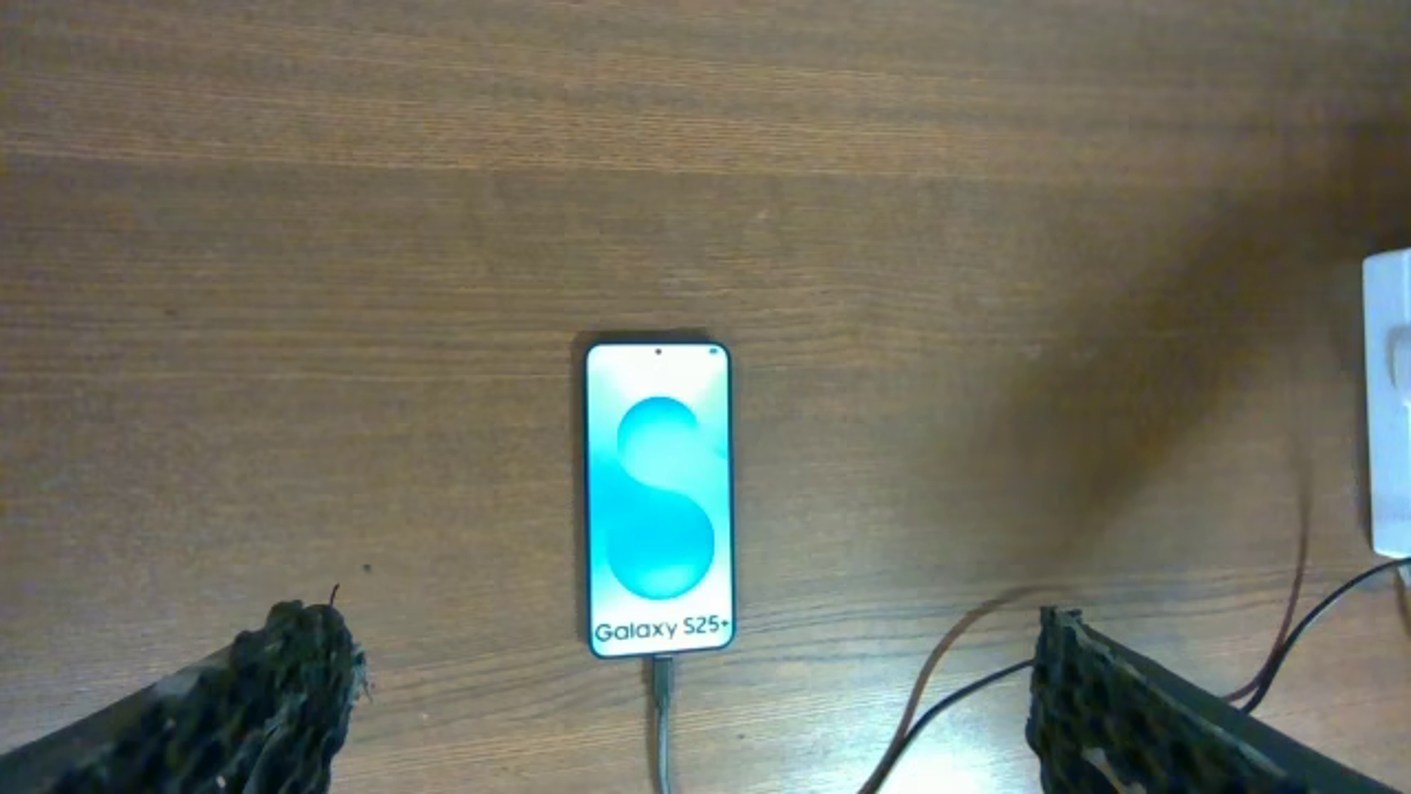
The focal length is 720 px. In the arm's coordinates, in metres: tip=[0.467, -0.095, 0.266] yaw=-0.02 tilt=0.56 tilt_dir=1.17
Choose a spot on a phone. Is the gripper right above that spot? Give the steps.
Phone: pixel (658, 448)
Spot straight below the gripper: (580, 496)
Offset right in the image ≈ 0.038 m
Offset up in the image ≈ 0.024 m
Image right, in the arm's axes = (cos(yaw), sin(yaw)) = (cos(-0.02), sin(-0.02)) = (1.000, -0.020)
Image up, in the arm's axes = (-sin(yaw), cos(yaw)) = (0.020, 1.000)
Move = offset right * image right + offset up * image up = 0.038 * (1.000, -0.020) + 0.024 * (0.020, 1.000) = (0.038, 0.023) m
Target = tip + move = (0.467, -0.095) + (0.038, 0.023) = (0.505, -0.072) m
Length of the move = sqrt(0.038^2 + 0.023^2) = 0.044 m
Lined up (within 0.02 m)? 0.044 >= 0.02, so no
